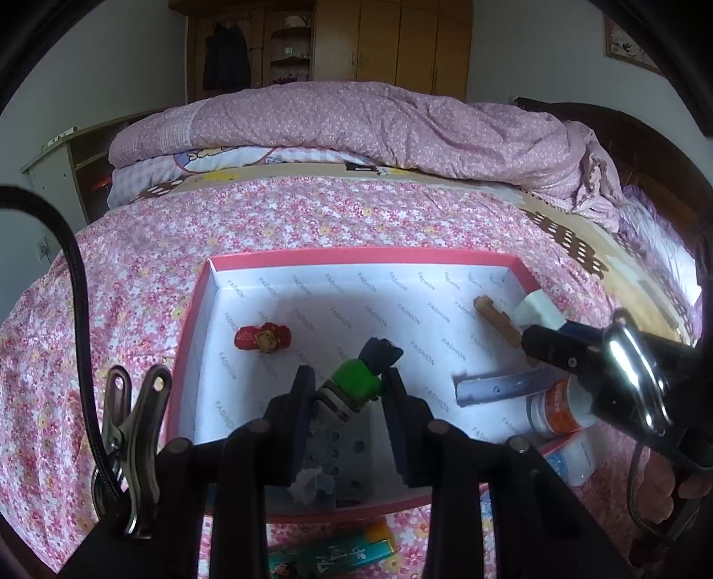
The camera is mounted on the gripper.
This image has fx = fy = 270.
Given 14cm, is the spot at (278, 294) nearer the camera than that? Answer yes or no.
no
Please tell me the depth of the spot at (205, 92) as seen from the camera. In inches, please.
The spot at (205, 92) sits about 82.7in away.
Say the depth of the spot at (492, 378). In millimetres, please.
Depth: 164mm.
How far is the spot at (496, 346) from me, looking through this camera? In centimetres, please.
19.3cm, roughly.
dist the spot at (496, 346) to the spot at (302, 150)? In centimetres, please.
Somewhere around 59.3cm.
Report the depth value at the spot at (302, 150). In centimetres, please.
57.1cm, roughly.
